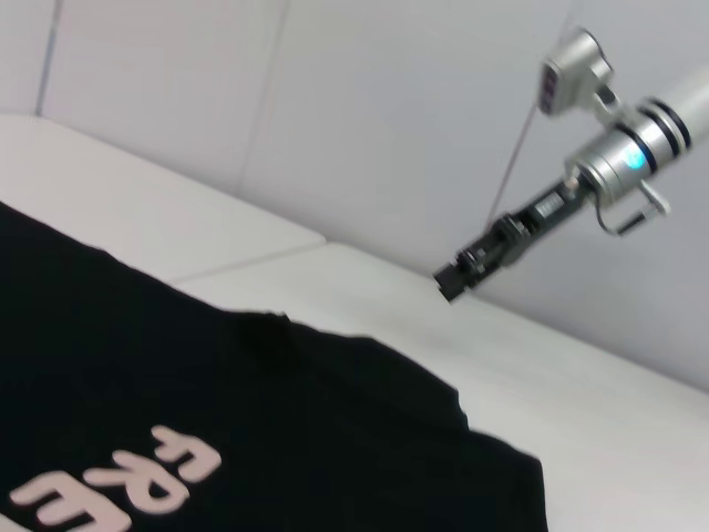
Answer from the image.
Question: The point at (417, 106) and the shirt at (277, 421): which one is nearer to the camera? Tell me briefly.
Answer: The shirt at (277, 421) is closer to the camera.

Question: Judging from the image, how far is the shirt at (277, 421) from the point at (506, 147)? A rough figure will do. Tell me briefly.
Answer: approx 0.52 meters

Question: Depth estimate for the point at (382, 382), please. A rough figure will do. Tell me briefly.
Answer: Estimated at 0.53 meters.

